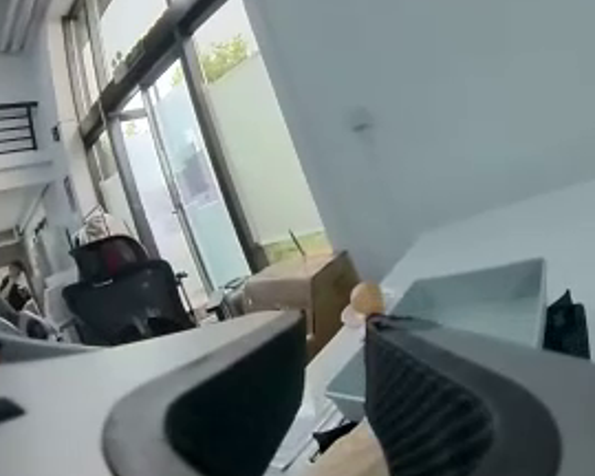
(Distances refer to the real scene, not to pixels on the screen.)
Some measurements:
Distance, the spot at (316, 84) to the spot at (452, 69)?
approx. 64.0 centimetres

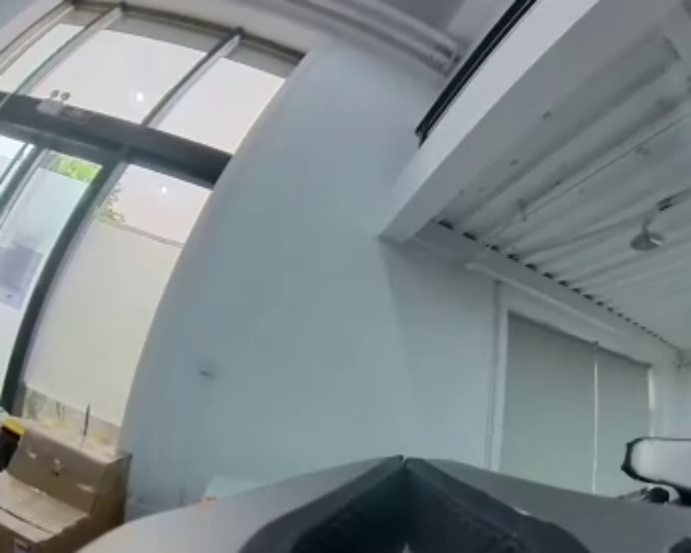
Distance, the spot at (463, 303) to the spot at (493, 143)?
approx. 132.4 centimetres

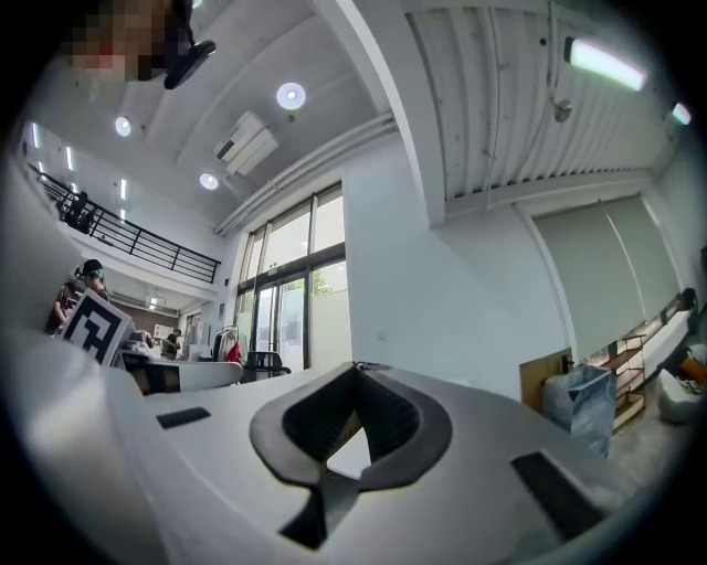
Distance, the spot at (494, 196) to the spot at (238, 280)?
approx. 592.2 centimetres

